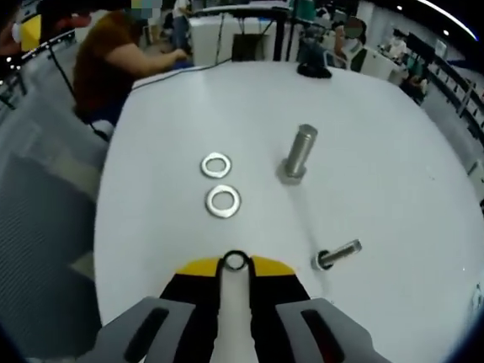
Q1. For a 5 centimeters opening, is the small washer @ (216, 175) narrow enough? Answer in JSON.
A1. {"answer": true}

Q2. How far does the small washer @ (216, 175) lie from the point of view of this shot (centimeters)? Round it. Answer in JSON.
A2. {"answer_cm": 20}

